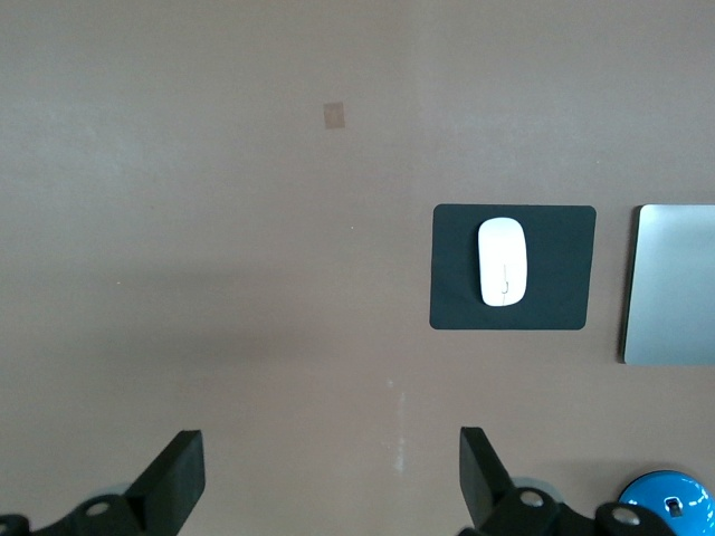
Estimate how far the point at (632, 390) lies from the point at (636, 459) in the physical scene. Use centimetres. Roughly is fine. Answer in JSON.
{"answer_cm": 10}
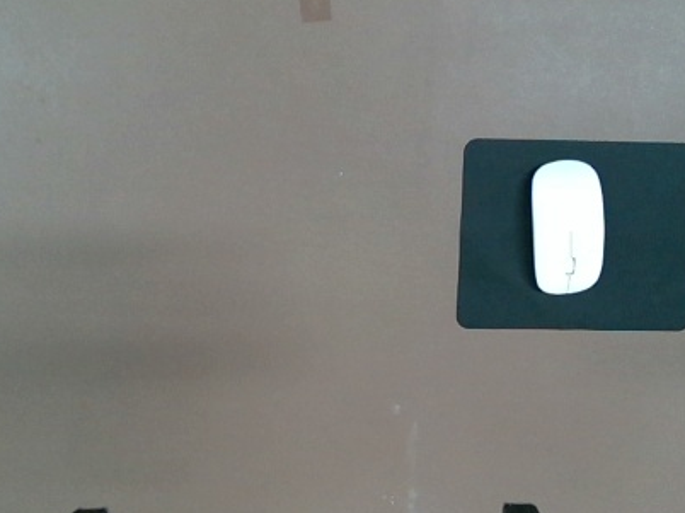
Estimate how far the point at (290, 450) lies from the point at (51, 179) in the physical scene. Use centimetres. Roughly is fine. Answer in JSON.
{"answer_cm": 31}
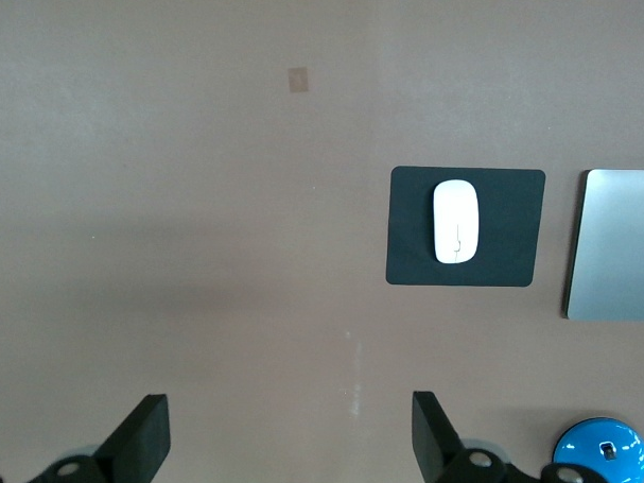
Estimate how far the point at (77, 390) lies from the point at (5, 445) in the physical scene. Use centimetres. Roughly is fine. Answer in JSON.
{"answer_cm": 15}
